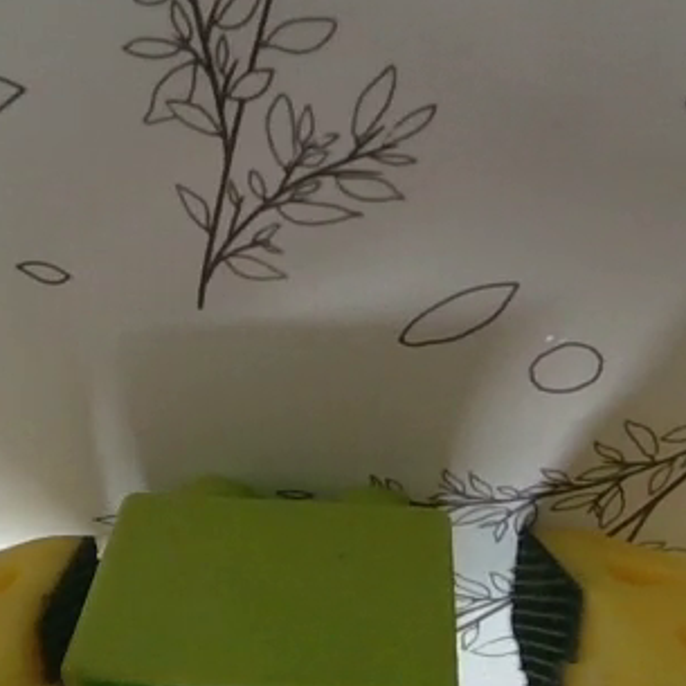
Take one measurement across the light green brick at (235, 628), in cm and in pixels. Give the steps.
Actual span ≈ 3.1 cm
Edge pixels: (77, 628), (453, 628)
Span in pixels = 453 - 77 = 376 px
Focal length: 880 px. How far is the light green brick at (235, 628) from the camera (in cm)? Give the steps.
Distance = focal length · actual span / span in pixels = 880 · 3.1 / 376 = 7.3 cm
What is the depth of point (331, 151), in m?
0.07
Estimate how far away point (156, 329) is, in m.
0.08
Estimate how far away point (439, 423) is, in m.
0.08
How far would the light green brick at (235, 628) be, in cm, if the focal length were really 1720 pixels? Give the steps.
Distance = focal length · actual span / span in pixels = 1720 · 3.1 / 376 = 14.2 cm
